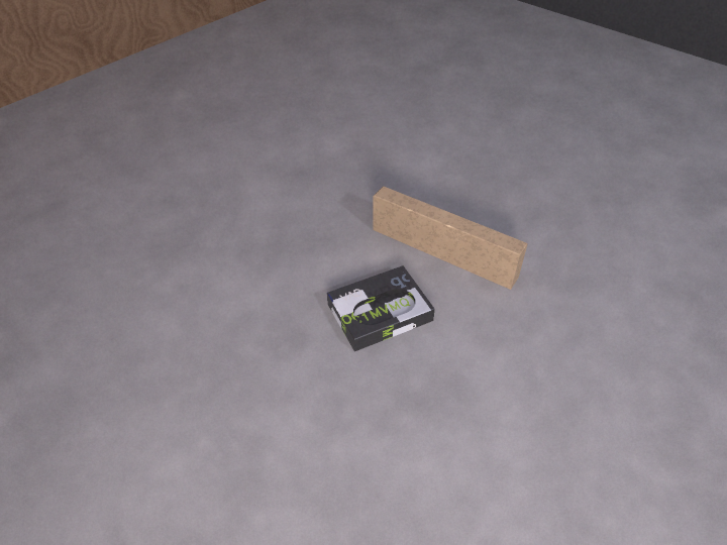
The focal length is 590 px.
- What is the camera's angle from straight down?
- Approximately 43°.
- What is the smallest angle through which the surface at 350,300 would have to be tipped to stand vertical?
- Approximately 89°.
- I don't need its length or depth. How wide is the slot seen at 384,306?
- Approximately 1 inch.
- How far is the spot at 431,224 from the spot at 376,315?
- Approximately 4 inches.
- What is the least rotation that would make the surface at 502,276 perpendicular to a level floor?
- Approximately 0°.
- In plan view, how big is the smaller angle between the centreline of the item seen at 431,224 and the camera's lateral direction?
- Approximately 33°.
